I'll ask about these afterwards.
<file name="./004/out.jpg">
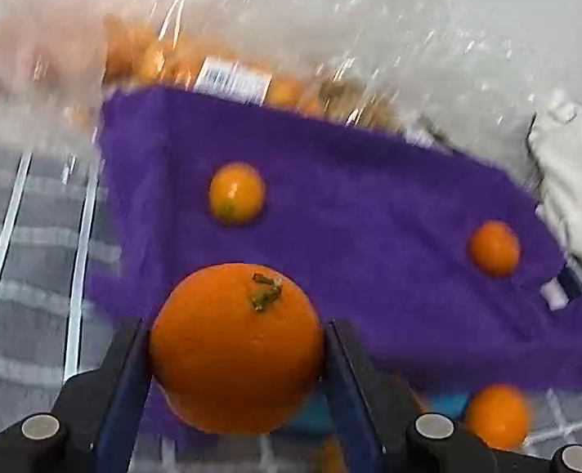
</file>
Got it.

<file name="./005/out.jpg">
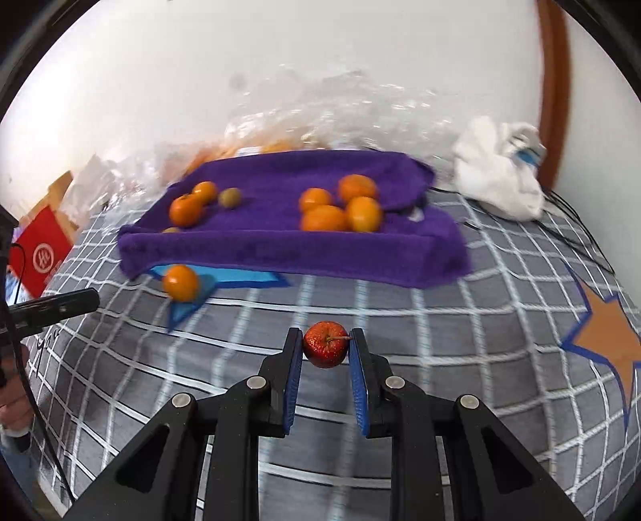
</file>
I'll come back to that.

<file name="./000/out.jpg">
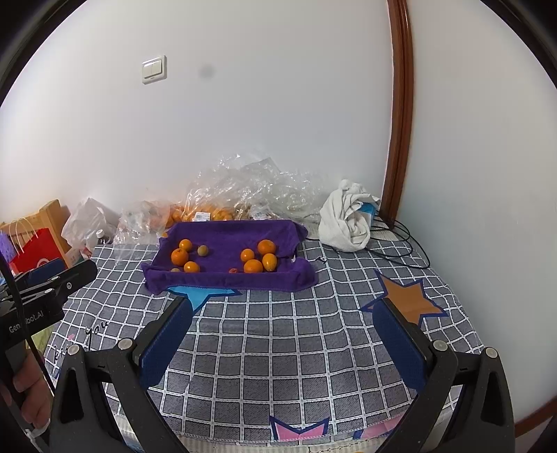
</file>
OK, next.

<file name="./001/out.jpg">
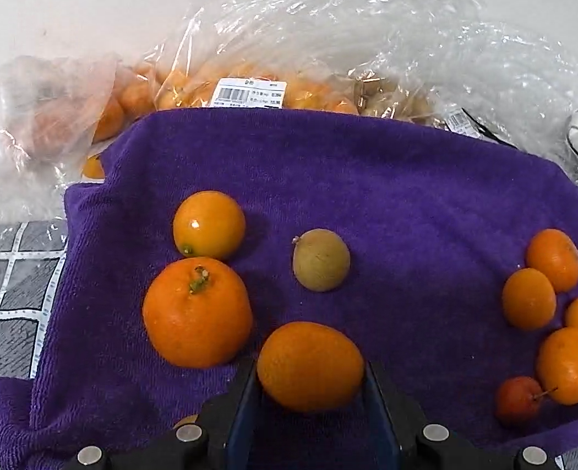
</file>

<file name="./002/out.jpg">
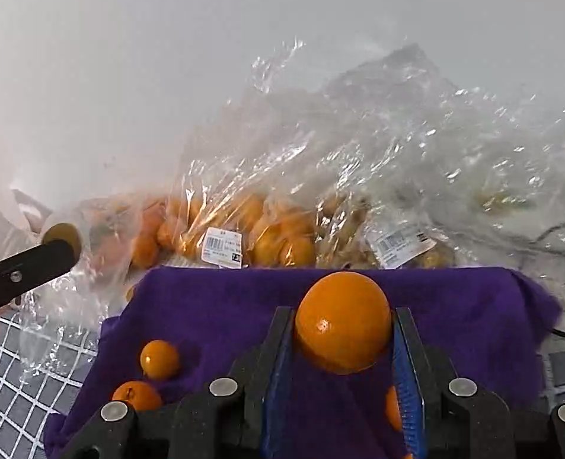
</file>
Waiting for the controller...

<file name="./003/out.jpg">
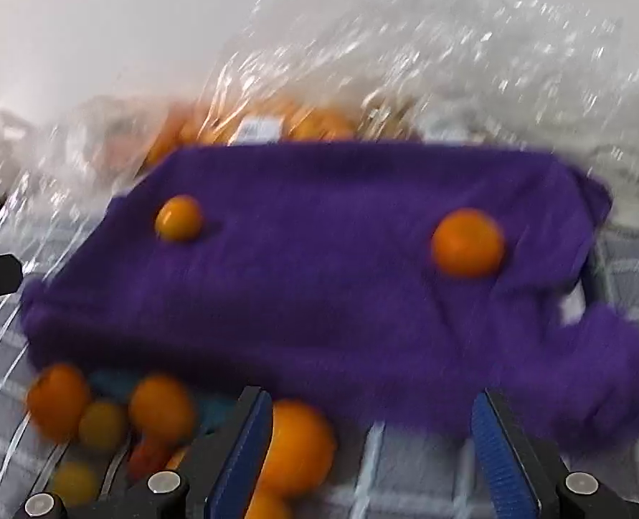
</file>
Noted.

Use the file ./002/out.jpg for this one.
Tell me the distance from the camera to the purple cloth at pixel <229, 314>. about 31.5 cm
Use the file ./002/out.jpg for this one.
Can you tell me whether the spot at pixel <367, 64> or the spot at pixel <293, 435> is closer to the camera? the spot at pixel <293, 435>
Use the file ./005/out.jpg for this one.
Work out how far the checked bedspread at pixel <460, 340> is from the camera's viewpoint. about 14.4 cm
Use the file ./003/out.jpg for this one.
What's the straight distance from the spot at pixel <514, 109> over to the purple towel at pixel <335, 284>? about 23.7 cm
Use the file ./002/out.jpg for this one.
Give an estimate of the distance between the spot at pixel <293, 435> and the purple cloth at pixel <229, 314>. about 12.6 cm
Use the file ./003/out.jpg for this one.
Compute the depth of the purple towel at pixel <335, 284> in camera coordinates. about 26.3 cm
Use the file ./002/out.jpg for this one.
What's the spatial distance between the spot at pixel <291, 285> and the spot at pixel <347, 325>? about 19.6 cm
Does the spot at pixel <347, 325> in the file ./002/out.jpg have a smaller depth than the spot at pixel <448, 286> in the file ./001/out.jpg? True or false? true
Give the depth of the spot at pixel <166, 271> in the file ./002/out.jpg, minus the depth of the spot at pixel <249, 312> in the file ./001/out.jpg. 22.2 cm
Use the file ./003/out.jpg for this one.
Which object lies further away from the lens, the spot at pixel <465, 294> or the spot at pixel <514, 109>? the spot at pixel <514, 109>
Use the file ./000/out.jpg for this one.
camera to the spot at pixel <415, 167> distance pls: about 57.2 cm
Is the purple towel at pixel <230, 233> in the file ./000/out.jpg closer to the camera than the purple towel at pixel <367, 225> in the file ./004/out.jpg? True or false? false
